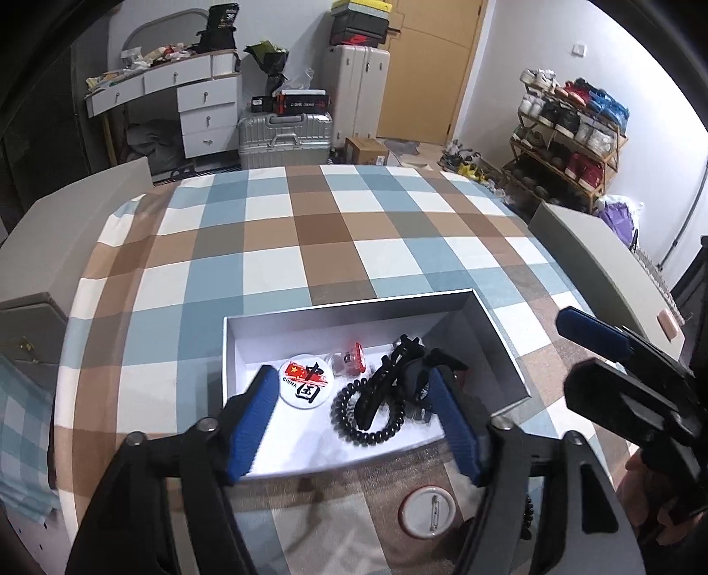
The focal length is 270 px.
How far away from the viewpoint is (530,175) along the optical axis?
1240 mm

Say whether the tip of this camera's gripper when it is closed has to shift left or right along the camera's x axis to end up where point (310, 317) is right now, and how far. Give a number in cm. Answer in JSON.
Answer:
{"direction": "left", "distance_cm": 2.7}

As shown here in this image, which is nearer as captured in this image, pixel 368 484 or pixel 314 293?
pixel 368 484

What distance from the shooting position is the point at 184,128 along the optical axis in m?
1.052

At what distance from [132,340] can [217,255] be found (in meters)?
0.132

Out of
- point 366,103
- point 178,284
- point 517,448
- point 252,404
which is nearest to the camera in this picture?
point 517,448

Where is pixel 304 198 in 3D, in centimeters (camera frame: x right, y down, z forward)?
(-7.1, -14.8, 36.4)

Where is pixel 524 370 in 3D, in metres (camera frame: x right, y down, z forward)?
(0.171, 0.068, 0.229)

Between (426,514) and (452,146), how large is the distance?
7.386 ft

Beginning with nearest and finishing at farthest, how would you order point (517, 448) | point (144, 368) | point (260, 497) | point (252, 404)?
1. point (517, 448)
2. point (252, 404)
3. point (260, 497)
4. point (144, 368)

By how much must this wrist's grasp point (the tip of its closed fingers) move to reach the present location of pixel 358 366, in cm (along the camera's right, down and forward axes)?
(0.3, 1.2, 6.5)

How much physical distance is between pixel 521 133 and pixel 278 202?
5.172 ft

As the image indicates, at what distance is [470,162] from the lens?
5.285ft

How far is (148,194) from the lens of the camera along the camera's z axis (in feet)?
1.084

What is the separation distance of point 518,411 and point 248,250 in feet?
1.051

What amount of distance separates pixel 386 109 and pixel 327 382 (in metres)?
2.182

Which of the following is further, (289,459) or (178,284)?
(178,284)

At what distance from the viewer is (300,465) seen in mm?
157

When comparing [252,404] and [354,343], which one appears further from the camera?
[354,343]

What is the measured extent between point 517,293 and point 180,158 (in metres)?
1.789

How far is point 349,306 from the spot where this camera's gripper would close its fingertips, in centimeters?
5.4

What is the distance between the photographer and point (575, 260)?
1.170 feet

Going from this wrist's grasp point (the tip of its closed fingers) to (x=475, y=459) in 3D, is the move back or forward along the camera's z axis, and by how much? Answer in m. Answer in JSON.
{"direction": "back", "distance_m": 0.068}

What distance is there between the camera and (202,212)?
1.052 feet

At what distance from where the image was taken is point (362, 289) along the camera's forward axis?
26.8 centimetres

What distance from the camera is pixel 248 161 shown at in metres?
1.140

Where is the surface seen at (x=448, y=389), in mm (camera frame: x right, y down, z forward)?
(35, 32, 94)
